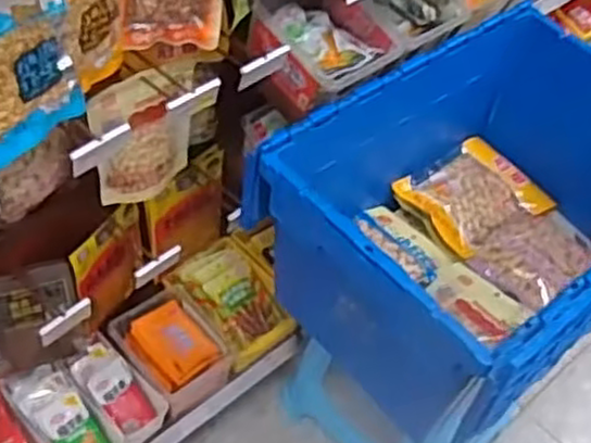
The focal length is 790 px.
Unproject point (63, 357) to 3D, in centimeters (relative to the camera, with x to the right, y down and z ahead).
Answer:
(-37.7, 22.2, 127.8)

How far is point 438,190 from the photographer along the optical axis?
1.298 meters

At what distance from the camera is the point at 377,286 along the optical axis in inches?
37.75

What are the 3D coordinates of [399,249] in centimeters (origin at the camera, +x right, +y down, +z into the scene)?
(15.9, 4.3, 122.0)

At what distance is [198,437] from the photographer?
1515mm

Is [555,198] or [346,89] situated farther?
[555,198]

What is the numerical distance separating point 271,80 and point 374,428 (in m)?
0.662

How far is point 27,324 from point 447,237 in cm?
67.6

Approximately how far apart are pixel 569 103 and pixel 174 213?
67.5 cm

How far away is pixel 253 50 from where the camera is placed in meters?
1.149

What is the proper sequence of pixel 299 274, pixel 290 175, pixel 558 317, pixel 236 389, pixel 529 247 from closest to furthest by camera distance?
1. pixel 558 317
2. pixel 290 175
3. pixel 299 274
4. pixel 529 247
5. pixel 236 389

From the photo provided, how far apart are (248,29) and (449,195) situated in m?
0.422

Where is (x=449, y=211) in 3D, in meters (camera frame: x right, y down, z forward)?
(0.247, -0.017, 1.279)

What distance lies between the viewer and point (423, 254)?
1236 mm

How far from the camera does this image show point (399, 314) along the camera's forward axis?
966 mm

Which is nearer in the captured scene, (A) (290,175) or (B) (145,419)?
(A) (290,175)

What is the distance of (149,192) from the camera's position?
1.210 meters

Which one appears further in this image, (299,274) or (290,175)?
(299,274)

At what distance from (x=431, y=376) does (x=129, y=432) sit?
57.0cm

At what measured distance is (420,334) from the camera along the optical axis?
3.108 ft

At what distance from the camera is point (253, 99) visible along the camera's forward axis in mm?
1301

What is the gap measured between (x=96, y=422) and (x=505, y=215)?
74.8 cm

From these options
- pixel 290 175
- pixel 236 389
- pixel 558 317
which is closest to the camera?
pixel 558 317
